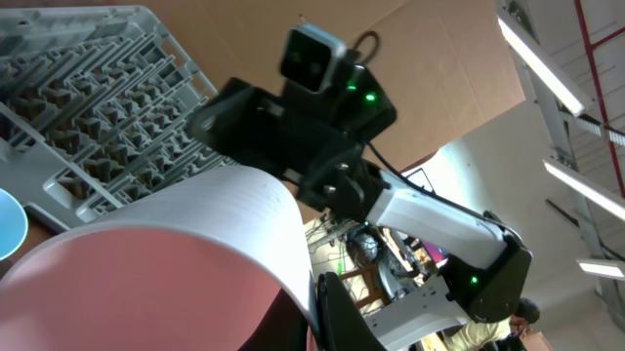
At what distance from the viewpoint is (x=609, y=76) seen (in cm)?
261.9

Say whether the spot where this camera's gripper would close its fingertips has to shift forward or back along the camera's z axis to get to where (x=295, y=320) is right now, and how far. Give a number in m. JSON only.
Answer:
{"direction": "back", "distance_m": 0.030}

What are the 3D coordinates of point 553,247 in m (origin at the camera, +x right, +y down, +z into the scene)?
(3.024, 0.908, 3.982)

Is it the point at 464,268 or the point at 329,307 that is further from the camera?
the point at 464,268

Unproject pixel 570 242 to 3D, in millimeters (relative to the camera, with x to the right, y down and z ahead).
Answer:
(3226, 841, 3955)

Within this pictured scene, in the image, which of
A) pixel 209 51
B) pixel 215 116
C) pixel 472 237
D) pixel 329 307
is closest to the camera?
pixel 329 307

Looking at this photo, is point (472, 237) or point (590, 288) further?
point (590, 288)

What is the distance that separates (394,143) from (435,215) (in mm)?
568

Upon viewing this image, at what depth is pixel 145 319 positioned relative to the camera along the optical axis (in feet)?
0.319

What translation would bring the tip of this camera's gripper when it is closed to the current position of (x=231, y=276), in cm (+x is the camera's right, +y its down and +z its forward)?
(-3.0, 0.4, 2.2)

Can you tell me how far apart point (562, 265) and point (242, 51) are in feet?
16.372

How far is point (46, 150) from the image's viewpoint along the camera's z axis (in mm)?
311

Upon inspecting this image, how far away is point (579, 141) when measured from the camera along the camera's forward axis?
125.42 inches

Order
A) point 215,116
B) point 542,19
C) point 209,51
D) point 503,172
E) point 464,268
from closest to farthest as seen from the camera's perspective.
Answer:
1. point 215,116
2. point 464,268
3. point 209,51
4. point 542,19
5. point 503,172

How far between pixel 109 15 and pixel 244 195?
0.643m

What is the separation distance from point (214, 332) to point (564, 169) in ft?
13.701

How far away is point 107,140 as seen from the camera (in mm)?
483

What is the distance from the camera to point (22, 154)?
312 mm

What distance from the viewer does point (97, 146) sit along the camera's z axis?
0.446 m

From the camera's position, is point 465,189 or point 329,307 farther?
point 465,189

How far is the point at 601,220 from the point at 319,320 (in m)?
4.733

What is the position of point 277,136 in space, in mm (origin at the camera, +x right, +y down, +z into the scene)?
(-33, -35, 284)

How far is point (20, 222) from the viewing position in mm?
269

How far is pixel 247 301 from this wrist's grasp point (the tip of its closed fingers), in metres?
0.033

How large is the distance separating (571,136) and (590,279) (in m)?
2.287

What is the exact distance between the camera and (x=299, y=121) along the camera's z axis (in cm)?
27.7

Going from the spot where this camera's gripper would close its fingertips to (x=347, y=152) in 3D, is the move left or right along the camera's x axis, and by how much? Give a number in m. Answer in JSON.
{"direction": "right", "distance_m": 0.027}
